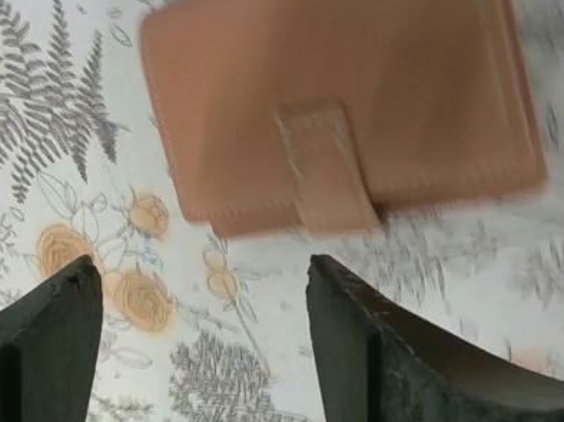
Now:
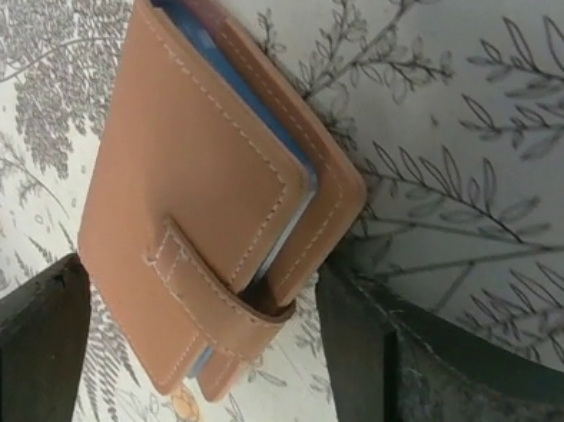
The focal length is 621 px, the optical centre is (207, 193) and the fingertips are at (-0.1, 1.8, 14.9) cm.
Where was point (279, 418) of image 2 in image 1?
[276, 263]
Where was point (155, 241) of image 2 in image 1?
[297, 109]
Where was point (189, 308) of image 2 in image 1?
[302, 173]
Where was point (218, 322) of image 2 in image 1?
[322, 197]
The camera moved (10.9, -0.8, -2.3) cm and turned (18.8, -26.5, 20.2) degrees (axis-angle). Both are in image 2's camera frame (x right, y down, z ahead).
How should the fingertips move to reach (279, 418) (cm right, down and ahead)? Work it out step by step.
In image 1: (276, 263)
Lens distortion: small
Without the rotation = (276, 263) rotated by (-18.8, 26.5, -20.2) degrees = (702, 423)
Parallax in x = 702 - 279 = 423 px
Pixels from centre = 702 - 207 = 495 px
Depth = (focal length * move right - pixels from centre * move ahead) / parallax = (621 * 10.9 - 495 * (-2.3)) / 423 = (6768.9 - (-1138.5)) / 423 = 7907.4 / 423 = 18.7 cm
Right of the camera = (x - centre x) * depth / focal length = (279 - 207) * 18.7 / 621 = 2.2 cm
Down from the camera = (y - centre y) * depth / focal length = (418 - 193) * 18.7 / 621 = 6.8 cm
Offset = (right, down, depth) - fingertips = (2.2, 6.8, 18.7) - (-0.1, 1.8, 14.9) = (2.3, 5.0, 3.8) cm
Would the fingertips close on that exact spot? no
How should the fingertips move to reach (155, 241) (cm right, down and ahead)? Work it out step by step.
In image 1: (297, 109)
Lens distortion: small
Without the rotation = (297, 109) rotated by (-18.8, 26.5, -20.2) degrees = (628, 228)
Parallax in x = 628 - 155 = 473 px
Pixels from centre = 628 - 207 = 421 px
Depth = (focal length * move right - pixels from centre * move ahead) / parallax = (621 * 10.9 - 421 * (-2.3)) / 473 = (6768.9 - (-968.3)) / 473 = 7737.2 / 473 = 16.4 cm
Right of the camera = (x - centre x) * depth / focal length = (155 - 207) * 16.4 / 621 = -1.4 cm
Down from the camera = (y - centre y) * depth / focal length = (241 - 193) * 16.4 / 621 = 1.3 cm
Offset = (right, down, depth) - fingertips = (-1.4, 1.3, 16.4) - (-0.1, 1.8, 14.9) = (-1.3, -0.5, 1.5) cm
Would the fingertips close on that exact spot? maybe
